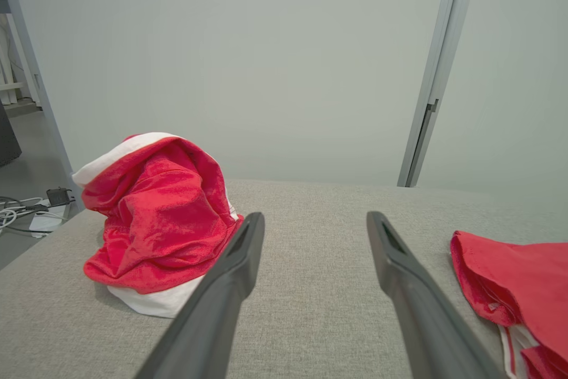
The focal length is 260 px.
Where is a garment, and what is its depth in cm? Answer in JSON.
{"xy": [151, 183], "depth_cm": 23.2}
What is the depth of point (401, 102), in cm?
68.6
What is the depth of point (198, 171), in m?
0.270
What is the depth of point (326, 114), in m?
0.689
